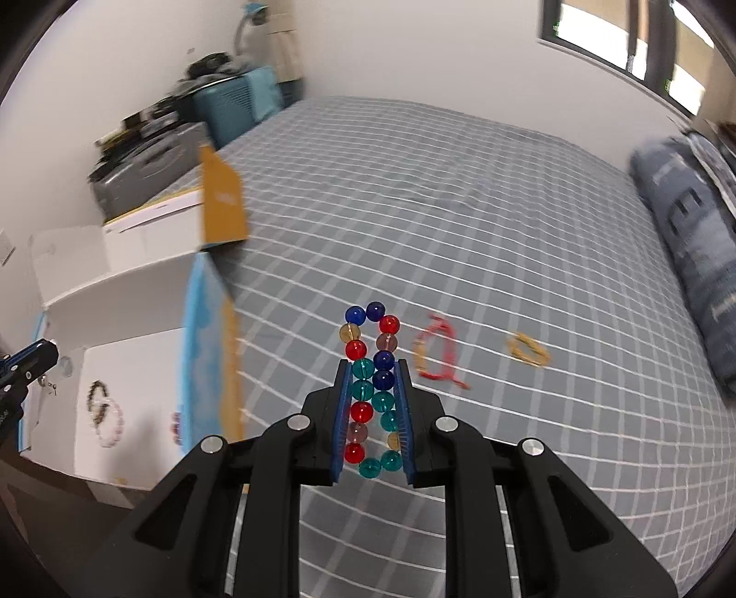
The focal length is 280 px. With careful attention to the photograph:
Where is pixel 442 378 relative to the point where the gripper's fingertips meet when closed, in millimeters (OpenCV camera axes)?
(73, 50, 172)

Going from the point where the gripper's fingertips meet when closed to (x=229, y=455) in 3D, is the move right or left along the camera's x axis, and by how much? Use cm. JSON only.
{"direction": "left", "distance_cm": 4.2}

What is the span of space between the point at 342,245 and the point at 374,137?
20.61 inches

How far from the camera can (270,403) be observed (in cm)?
27.9

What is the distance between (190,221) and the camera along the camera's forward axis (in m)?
0.432

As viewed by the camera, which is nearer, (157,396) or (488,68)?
(157,396)

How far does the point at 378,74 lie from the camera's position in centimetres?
87.0

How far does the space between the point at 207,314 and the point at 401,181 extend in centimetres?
51.8

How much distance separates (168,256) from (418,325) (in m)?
0.308

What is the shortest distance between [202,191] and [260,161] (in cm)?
54.4

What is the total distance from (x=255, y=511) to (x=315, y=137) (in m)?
0.943

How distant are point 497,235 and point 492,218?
0.060 metres

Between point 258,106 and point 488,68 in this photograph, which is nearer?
point 488,68

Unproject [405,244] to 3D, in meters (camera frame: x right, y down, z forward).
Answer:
(0.049, -0.092, 0.459)

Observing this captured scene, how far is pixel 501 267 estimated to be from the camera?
43.1 centimetres

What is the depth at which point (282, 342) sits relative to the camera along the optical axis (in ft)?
1.073

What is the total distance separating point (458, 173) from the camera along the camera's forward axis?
25.57 inches

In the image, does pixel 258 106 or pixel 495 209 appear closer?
pixel 495 209

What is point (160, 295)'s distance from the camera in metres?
0.275

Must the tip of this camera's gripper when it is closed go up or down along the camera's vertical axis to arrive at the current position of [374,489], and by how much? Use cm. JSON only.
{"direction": "down", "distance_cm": 14.3}

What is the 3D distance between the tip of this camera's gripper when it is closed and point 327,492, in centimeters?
18.0

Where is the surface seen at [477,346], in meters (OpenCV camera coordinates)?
(0.126, 0.056, 0.332)

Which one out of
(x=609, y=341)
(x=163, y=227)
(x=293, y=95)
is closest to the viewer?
(x=609, y=341)

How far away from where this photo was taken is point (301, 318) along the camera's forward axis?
0.352m

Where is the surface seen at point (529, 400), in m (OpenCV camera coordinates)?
(0.179, 0.116, 0.280)

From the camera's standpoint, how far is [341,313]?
360mm

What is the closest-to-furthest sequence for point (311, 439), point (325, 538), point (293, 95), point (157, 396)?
point (311, 439), point (325, 538), point (157, 396), point (293, 95)
